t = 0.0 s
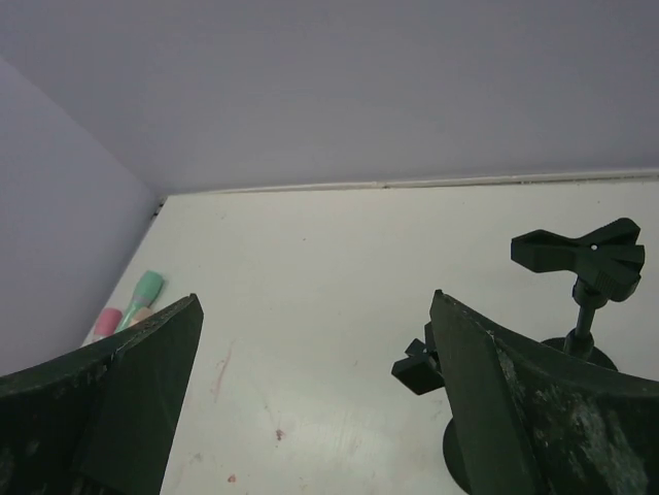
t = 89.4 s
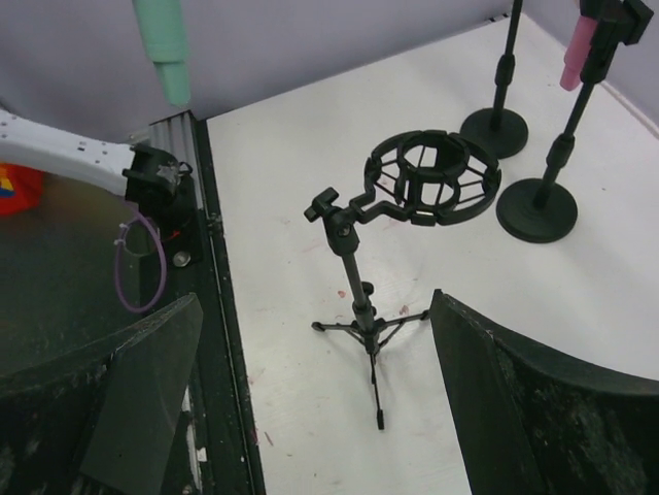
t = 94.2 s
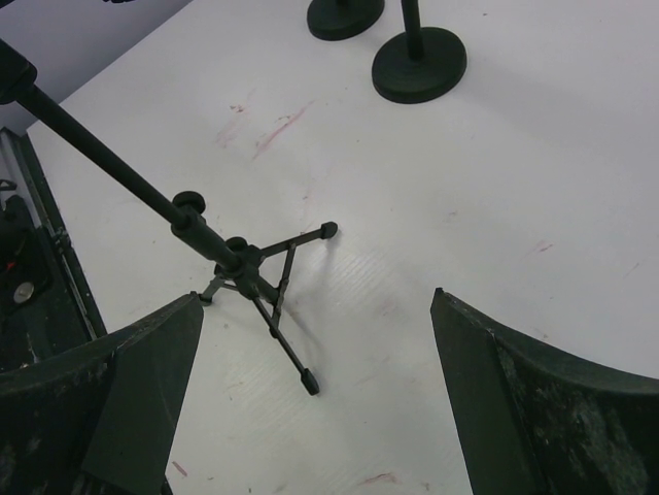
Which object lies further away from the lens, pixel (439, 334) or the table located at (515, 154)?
The table located at (515, 154), it's more distant.
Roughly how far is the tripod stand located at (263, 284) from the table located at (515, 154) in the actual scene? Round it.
Best guess: 27 cm.
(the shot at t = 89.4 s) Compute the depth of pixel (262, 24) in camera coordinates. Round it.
It's 76 cm away.
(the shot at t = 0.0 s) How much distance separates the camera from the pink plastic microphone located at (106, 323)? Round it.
Approximately 82 cm.
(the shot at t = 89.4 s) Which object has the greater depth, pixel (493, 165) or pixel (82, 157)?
Pixel (82, 157) is further.
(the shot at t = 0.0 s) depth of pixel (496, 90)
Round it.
It's roughly 58 cm from the lens.
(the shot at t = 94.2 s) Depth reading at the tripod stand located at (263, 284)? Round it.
The camera is 35 cm from the tripod stand located at (263, 284).
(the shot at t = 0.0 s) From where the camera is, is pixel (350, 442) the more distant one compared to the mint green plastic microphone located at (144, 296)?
no
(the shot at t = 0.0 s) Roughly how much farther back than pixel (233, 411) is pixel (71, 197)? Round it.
Pixel (71, 197) sits 24 cm further back.
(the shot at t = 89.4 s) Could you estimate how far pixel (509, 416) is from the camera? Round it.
About 8 cm.
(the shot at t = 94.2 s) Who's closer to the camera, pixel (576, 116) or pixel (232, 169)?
Pixel (576, 116), it seems.
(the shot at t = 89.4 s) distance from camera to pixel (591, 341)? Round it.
49 cm.
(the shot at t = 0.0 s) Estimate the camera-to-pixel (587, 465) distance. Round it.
About 6 cm.
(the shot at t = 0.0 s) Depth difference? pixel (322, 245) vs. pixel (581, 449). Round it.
71 cm farther.
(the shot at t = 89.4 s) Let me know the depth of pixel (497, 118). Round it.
Its depth is about 65 cm.
